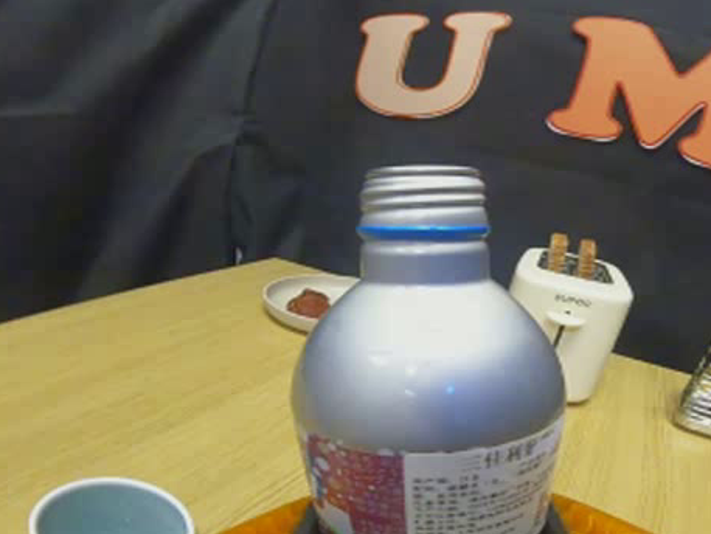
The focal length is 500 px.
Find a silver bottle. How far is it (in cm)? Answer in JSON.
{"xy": [429, 374], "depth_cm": 9.8}
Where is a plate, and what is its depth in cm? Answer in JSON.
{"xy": [291, 286], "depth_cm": 79.0}
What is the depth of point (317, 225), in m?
1.079
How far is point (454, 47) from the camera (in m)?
0.831
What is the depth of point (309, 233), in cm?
109.5
